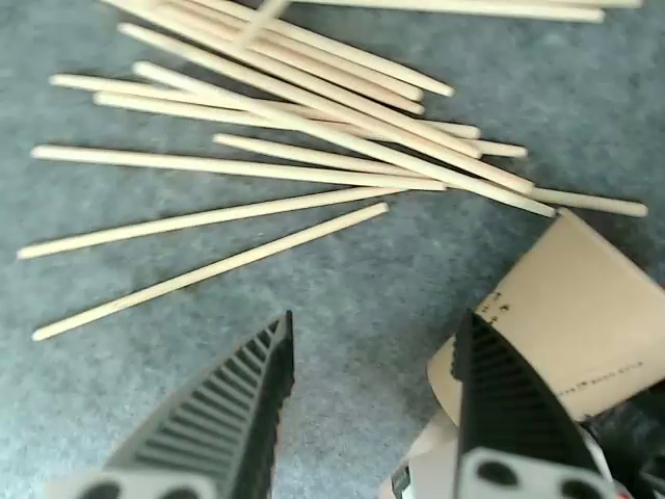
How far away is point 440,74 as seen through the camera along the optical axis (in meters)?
0.20

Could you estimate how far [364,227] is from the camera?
221 mm

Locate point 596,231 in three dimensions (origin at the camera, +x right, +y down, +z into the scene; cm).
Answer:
(12.0, -0.9, 21.2)

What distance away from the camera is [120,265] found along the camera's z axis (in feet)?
0.78

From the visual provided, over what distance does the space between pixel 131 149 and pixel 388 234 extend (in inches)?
5.05

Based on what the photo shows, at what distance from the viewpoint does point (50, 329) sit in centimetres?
24.6

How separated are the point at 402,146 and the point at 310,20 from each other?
0.07 m

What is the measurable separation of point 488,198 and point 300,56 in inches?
4.09

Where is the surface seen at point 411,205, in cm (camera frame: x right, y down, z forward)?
(3.8, -2.1, 21.7)

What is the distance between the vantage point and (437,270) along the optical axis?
223 mm

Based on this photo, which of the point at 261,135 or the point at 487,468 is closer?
the point at 487,468

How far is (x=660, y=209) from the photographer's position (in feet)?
0.68

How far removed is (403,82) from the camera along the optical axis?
0.660 ft

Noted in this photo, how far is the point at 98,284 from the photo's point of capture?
9.48 inches

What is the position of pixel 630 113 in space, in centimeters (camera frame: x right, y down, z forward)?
(12.8, -5.8, 20.0)

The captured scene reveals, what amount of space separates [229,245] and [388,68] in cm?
11.0

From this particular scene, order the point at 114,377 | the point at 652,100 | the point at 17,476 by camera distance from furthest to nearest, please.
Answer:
the point at 17,476, the point at 114,377, the point at 652,100

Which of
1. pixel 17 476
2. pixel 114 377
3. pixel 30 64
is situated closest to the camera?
pixel 30 64

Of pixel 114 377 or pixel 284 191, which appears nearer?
pixel 284 191

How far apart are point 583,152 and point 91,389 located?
0.892 feet

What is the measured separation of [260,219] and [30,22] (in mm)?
139

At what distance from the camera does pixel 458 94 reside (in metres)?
0.20

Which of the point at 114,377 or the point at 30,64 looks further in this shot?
the point at 114,377
